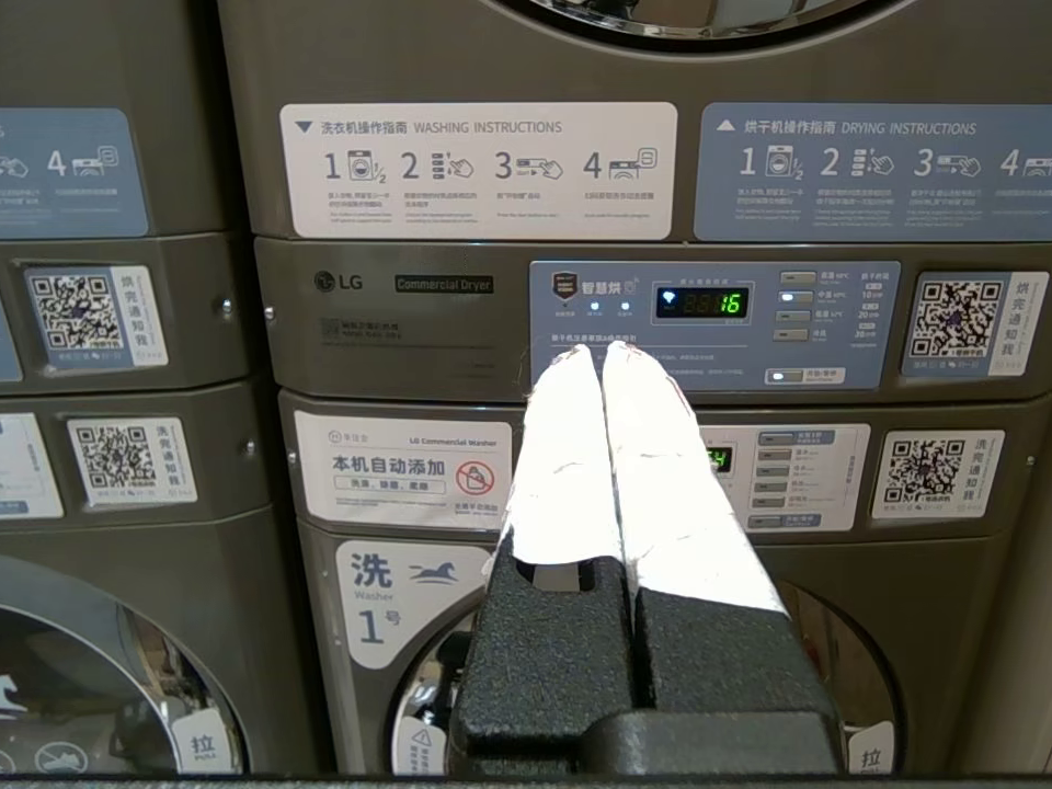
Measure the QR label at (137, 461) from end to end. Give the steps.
Actual size: about 9.7 cm
Endpoints: (78, 463), (189, 460)
Size in pixels = sqrt((189 - 78)^2 + (463 - 460)^2) = 111 px
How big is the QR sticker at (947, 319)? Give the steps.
Actual size: about 6.6 cm
Endpoints: (914, 319), (995, 319)
Size in pixels = 995 - 914 = 81 px
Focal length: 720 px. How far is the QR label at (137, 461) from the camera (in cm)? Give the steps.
Depth = focal length * actual size / size in pixels = 720 * 9.7 / 111 = 62.9 cm
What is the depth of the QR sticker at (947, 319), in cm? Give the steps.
Depth = focal length * actual size / size in pixels = 720 * 6.6 / 81 = 58.7 cm
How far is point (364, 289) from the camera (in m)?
0.558
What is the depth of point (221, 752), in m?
0.778
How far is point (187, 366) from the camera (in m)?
0.611
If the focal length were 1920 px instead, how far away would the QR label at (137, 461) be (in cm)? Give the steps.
Depth = focal length * actual size / size in pixels = 1920 * 9.7 / 111 = 167.8 cm
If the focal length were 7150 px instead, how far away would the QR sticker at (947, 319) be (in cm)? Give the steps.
Depth = focal length * actual size / size in pixels = 7150 * 6.6 / 81 = 582.6 cm
